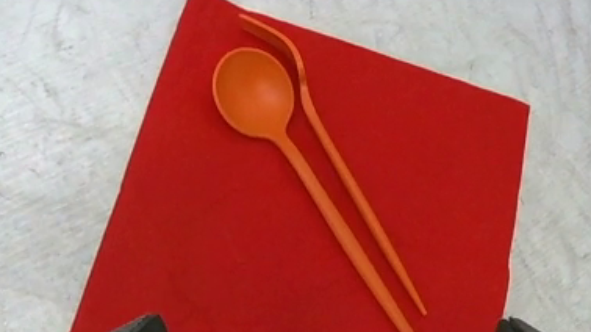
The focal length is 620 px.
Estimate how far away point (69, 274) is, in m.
0.275
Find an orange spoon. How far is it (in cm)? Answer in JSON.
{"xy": [254, 88], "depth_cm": 30.7}
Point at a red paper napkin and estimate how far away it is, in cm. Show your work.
Location: (219, 243)
Edge pixels: (127, 169), (503, 300)
Size in pixels = sqrt((503 - 127)**2 + (300 - 169)**2) = 398 px
True size ~ 19.9 cm
Depth = focal length * true size / size in pixels = 620 * 19.9 / 398 = 31.0 cm
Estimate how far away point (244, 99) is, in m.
0.305
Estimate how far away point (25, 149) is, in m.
0.284
